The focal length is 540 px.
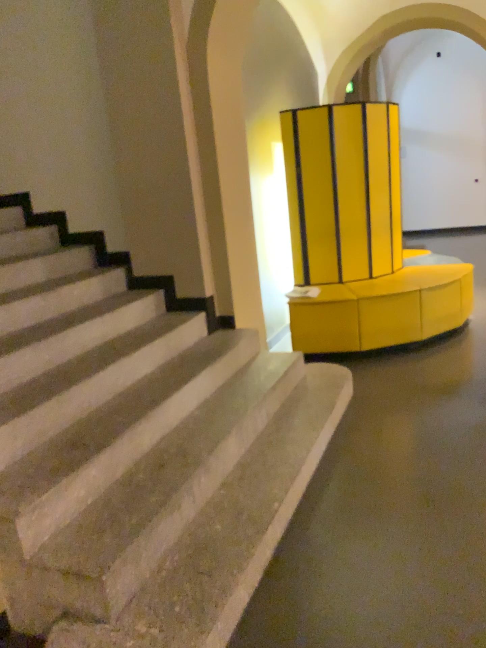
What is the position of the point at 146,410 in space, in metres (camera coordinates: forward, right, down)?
(2.52, -0.44, 0.43)

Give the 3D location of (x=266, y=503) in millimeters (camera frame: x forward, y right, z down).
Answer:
(2197, 96, 754)

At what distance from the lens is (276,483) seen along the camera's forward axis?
2340 mm

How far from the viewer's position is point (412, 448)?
2775mm

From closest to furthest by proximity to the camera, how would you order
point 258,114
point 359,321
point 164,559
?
point 164,559, point 359,321, point 258,114

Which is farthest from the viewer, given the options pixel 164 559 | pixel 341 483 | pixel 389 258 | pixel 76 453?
pixel 389 258

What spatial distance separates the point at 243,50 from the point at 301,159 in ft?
3.10

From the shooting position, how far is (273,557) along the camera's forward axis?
6.84 feet

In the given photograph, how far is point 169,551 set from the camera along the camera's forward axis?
6.35 feet

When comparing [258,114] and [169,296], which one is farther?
[258,114]

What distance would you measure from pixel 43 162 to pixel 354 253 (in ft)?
8.35

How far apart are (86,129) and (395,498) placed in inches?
119

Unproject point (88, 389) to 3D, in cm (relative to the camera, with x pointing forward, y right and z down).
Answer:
(252, -71, 34)

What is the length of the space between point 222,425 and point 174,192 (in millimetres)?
1587

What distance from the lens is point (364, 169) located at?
452cm

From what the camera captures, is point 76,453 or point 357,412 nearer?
point 76,453

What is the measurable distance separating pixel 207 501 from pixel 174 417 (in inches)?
19.0

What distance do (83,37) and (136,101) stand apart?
0.65 metres

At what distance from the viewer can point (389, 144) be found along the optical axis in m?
4.55

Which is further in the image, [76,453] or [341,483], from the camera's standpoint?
[341,483]

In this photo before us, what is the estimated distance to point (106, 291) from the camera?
11.7 feet

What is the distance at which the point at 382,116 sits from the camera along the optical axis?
4484 mm

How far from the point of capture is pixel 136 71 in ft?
10.9
